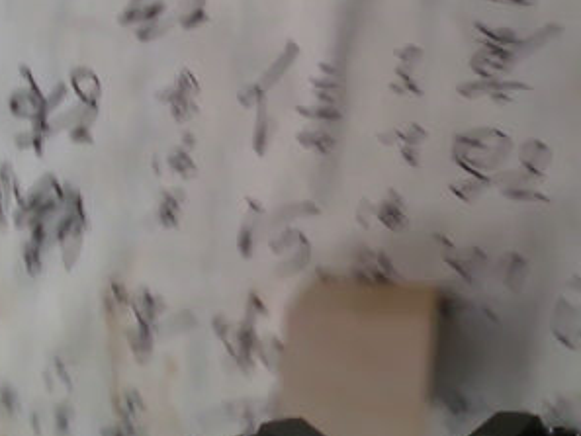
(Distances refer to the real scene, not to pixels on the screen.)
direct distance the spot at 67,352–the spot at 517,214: 21 cm
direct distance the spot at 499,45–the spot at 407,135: 5 cm
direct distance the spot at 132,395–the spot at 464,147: 19 cm
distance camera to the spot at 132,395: 41 cm
